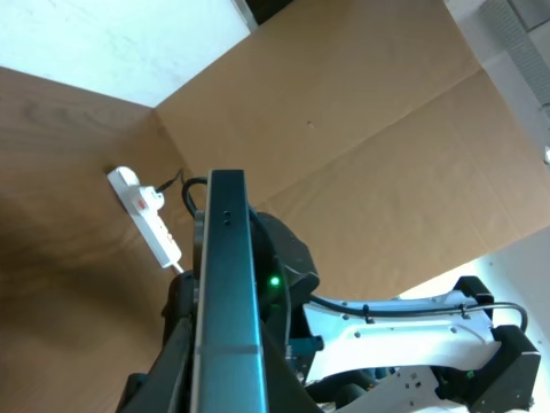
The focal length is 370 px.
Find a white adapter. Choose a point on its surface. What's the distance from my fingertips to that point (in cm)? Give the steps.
Where the fingertips would meet: at (229, 339), depth: about 9.5 cm
White adapter: at (142, 200), depth: about 68.4 cm
Ahead = object depth - fingertip depth = 68.4 - 9.5 = 58.9 cm
Right of the fingertips: about -16.5 cm
Down from the fingertips: about -4.7 cm
Distance = sqrt(ahead^2 + right^2 + down^2) = sqrt(58.9^2 + (-16.5)^2 + (-4.7)^2) = 61.3 cm
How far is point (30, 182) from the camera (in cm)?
52.2
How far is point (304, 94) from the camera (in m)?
1.016
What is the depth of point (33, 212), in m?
0.499
